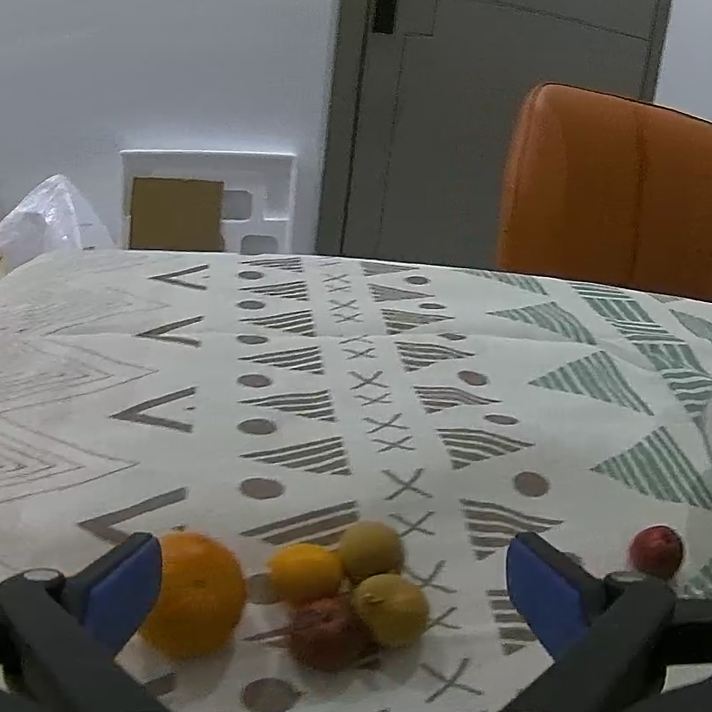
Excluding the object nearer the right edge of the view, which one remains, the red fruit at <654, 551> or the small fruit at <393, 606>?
the small fruit
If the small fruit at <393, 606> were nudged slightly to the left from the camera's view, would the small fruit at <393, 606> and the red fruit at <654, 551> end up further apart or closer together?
further apart
